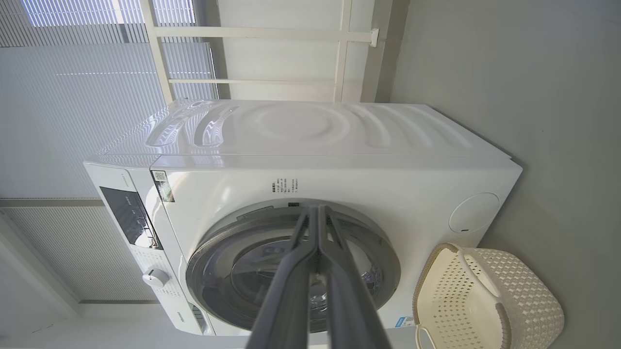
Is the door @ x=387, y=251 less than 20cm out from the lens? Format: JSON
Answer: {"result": false}
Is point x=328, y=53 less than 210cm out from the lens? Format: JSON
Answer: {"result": true}
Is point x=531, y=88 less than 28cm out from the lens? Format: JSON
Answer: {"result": false}
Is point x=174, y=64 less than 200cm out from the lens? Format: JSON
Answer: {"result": true}
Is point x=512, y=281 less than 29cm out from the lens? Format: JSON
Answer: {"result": false}
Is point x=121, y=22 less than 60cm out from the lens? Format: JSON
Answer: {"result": false}
